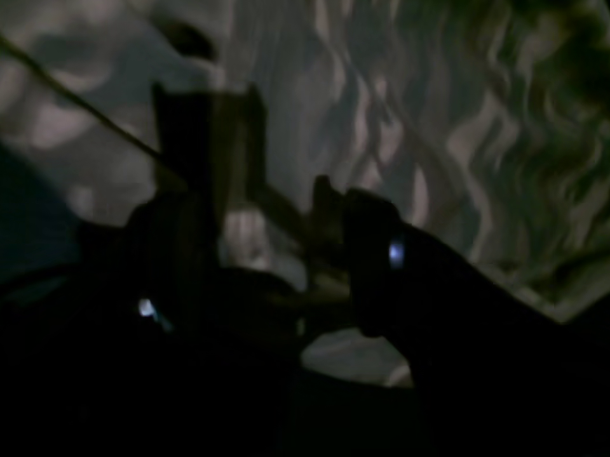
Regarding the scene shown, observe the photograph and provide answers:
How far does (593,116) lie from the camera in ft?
0.71

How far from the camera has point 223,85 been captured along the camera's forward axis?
0.11m

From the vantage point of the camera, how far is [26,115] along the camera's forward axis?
0.09 m

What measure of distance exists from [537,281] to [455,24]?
0.488ft

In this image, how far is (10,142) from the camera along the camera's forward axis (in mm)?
97

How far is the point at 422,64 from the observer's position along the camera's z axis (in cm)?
16.5

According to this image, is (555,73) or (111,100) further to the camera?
(555,73)

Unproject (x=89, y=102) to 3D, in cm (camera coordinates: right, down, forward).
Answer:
(-6.8, -4.0, 10.3)

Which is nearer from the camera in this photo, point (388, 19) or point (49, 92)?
point (49, 92)

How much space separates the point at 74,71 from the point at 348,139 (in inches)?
3.73

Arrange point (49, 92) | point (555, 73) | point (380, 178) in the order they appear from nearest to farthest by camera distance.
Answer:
point (49, 92), point (380, 178), point (555, 73)

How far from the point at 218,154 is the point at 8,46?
0.07 metres

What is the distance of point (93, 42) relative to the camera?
0.10 metres

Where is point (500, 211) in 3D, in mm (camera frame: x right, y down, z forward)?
(97, -8, 185)

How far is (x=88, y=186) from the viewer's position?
0.10 m

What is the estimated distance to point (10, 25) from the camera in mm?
89

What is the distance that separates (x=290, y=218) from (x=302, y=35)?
0.07m

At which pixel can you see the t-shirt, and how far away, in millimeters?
[498,127], 184 millimeters
